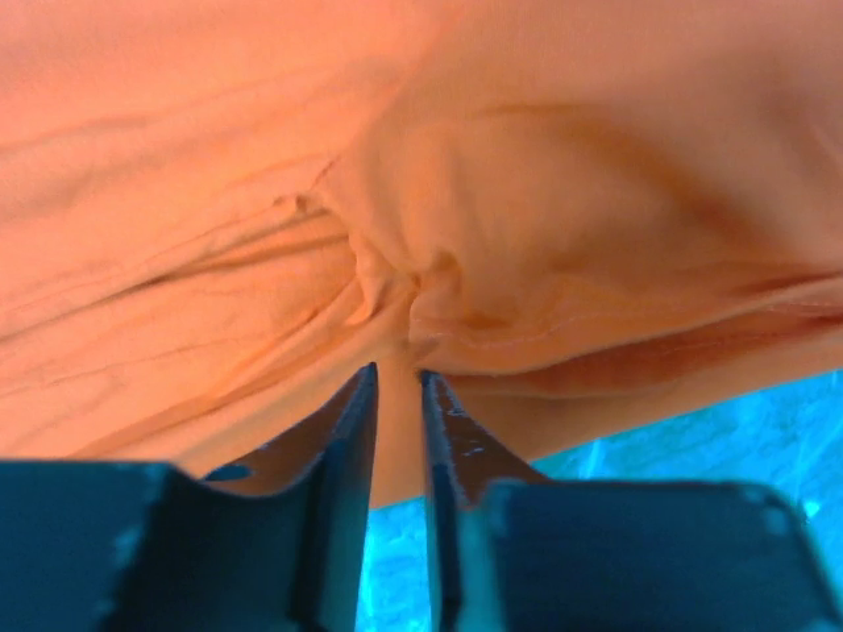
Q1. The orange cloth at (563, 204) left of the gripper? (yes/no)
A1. No

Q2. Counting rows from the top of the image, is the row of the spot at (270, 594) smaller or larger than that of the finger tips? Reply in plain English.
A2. The row number is larger for the spot at (270, 594).

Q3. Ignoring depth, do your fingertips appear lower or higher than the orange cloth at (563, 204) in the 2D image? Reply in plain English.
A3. The fingertips are lower in the 2D image.

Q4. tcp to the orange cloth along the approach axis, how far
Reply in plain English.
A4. Something like 4.0 cm.

